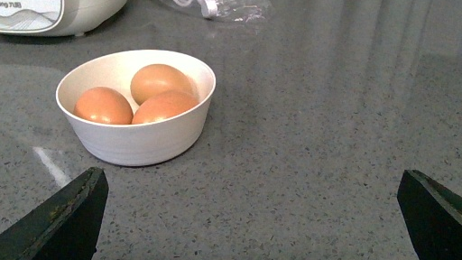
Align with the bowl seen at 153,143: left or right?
left
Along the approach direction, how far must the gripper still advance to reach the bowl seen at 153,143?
117 millimeters
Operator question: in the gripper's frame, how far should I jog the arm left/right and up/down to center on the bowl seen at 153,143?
51 millimeters left; 77 millimeters down
